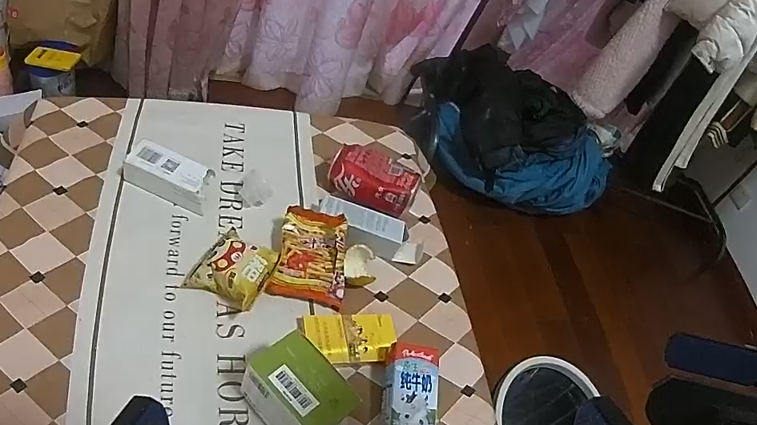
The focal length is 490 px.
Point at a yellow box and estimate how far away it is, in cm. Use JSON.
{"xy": [363, 336], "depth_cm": 50.7}
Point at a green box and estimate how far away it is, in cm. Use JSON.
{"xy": [291, 386], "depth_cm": 38.7}
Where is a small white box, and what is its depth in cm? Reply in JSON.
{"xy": [154, 166], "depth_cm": 51.3}
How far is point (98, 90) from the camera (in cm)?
112.5
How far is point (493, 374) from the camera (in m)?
1.08
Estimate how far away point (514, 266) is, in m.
1.31
